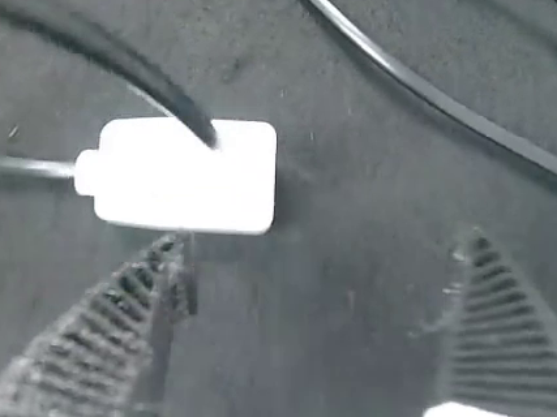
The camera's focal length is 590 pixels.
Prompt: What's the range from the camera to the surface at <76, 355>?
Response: Somewhere near 9.2 cm.

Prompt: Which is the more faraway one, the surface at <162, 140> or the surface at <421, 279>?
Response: I think the surface at <421, 279>.

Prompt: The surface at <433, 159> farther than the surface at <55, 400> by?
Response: Approximately 10.4 cm.

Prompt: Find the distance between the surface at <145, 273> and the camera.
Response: Somewhere near 11.3 cm.

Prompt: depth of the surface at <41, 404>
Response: It's about 8.2 cm away.

